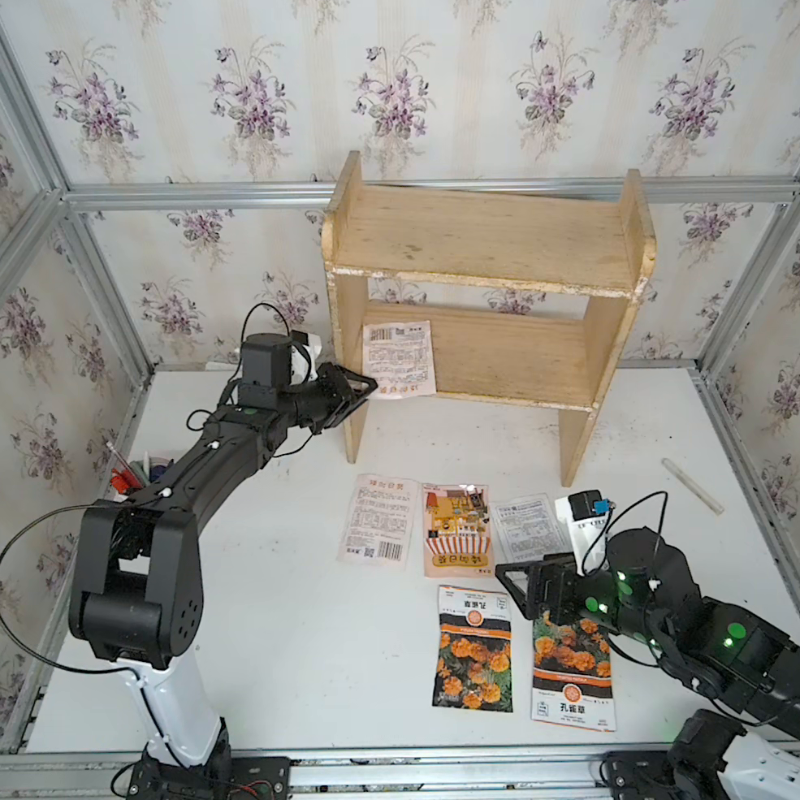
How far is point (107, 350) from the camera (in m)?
1.152
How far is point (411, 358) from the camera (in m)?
0.940
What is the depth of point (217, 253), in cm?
107.1
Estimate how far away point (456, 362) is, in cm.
93.9
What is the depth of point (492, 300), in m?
1.169
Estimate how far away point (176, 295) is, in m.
1.135
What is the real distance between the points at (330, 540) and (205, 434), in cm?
38.4
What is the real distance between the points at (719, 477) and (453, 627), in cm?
56.6
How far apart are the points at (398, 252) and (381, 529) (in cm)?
45.5
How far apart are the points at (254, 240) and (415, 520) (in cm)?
56.7
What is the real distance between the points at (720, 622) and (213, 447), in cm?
52.5
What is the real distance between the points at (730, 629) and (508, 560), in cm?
43.1
